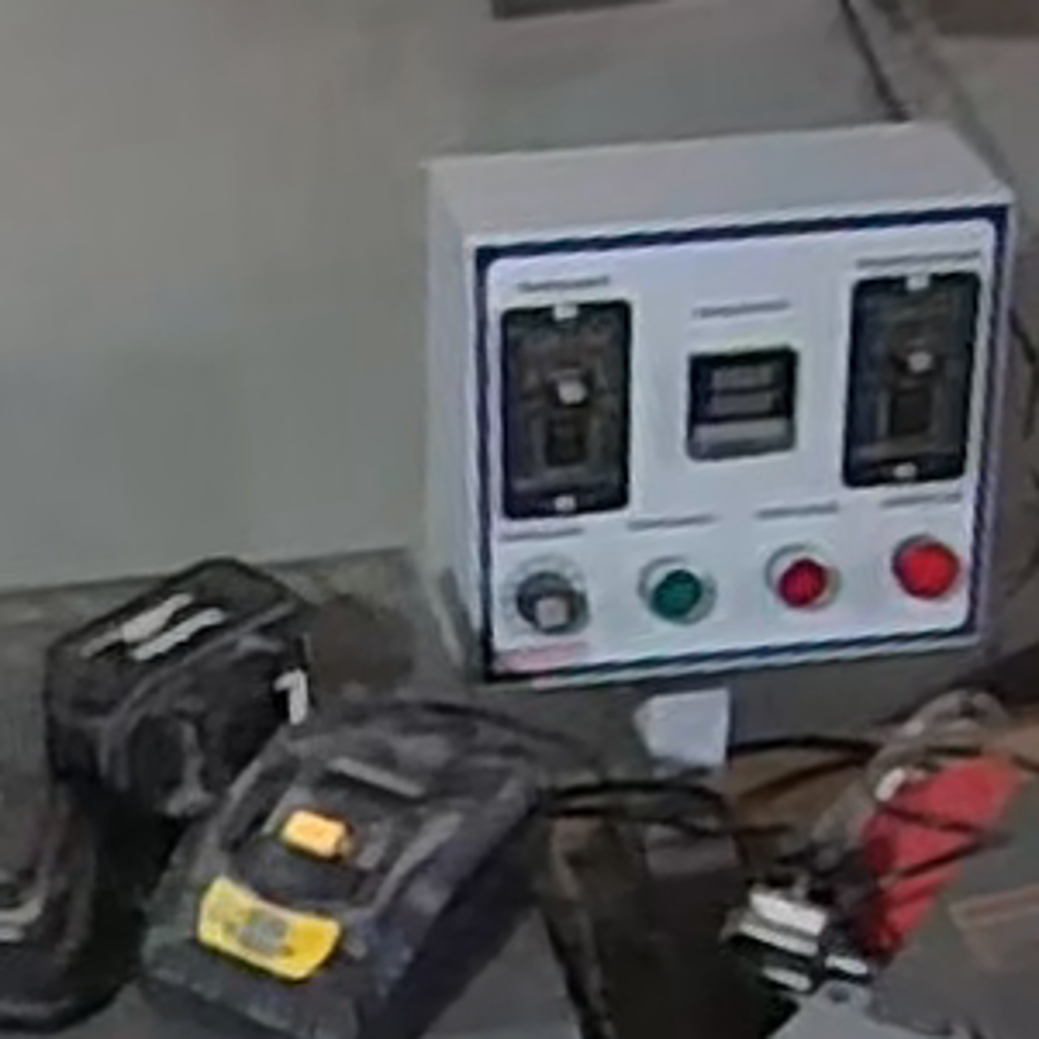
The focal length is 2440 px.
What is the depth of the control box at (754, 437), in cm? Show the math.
Endpoints: (425, 404), (998, 404)
Actual size ~ 27.0 cm
Apparent size = 998 - 425 = 573 px
Distance from the camera = focal length * actual size / apparent size = 2440 * 27.0 / 573 = 115.0 cm
